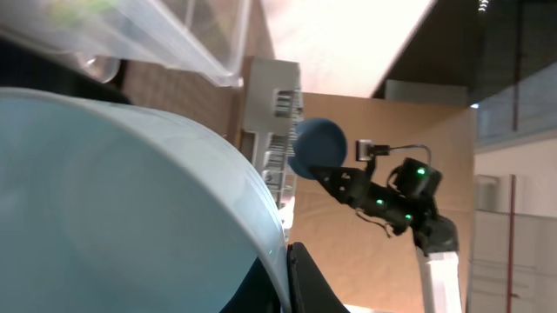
sensor-to-spot at pixel <464, 71> distance	135.0 cm.
estimated depth of the spot at pixel <392, 280>	114.2 cm.
line length the spot at pixel <427, 206> to the spot at pixel <466, 170>	84.2 cm.
the spot at pixel <392, 280> → the spot at pixel <258, 67> length	101.2 cm.
